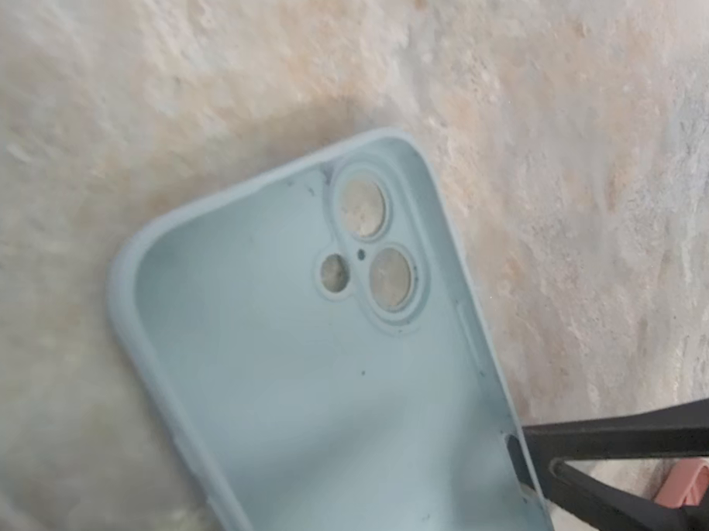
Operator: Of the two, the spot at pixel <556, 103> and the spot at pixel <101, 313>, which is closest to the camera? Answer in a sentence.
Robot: That would be the spot at pixel <101, 313>.
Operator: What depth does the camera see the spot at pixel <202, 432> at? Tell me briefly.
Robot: Roughly 9.8 cm from the viewpoint.
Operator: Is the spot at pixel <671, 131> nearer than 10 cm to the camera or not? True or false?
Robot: false
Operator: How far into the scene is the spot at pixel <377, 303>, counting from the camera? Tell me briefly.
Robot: About 12.5 cm.
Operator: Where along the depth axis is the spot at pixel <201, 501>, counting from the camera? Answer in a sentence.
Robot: The spot at pixel <201, 501> sits about 9.7 cm away.
